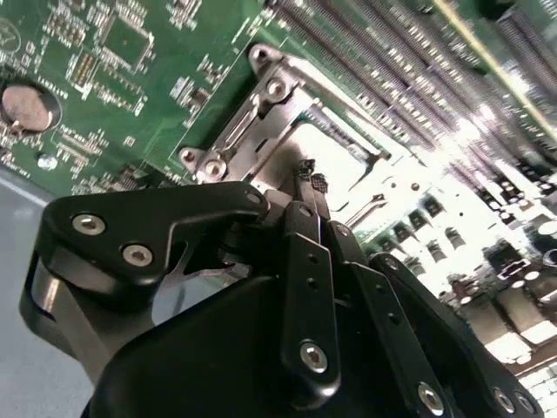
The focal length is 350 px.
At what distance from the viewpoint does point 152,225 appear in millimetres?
81

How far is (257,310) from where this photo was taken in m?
0.077

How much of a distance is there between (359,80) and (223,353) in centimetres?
11.8

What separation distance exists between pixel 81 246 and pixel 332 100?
11.2 cm

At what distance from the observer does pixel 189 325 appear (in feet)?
0.219

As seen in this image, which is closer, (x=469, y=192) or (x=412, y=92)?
(x=412, y=92)

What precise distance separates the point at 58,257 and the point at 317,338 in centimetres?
5.4

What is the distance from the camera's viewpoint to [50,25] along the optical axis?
13.4cm

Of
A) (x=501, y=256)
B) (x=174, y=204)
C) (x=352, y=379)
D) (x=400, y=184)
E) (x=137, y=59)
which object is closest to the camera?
(x=352, y=379)

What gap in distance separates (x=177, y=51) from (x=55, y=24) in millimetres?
48

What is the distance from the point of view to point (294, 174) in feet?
0.499

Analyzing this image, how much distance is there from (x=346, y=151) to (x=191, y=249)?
86 millimetres

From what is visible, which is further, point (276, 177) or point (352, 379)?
point (276, 177)

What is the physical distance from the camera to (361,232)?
184mm

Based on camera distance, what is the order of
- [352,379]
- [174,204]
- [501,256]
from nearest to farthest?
[352,379], [174,204], [501,256]

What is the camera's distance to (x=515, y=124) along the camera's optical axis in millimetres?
149

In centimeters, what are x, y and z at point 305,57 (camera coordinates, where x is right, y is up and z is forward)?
(1.1, 6.0, 13.7)

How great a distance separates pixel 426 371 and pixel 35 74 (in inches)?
6.93

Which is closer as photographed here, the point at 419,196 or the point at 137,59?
the point at 137,59

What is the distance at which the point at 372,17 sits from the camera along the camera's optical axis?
0.418 ft

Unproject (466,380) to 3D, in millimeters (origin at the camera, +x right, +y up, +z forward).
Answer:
(45, -41, 81)

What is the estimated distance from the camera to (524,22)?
0.121m

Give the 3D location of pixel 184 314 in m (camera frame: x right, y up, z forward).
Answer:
(-0.019, -0.022, 0.070)
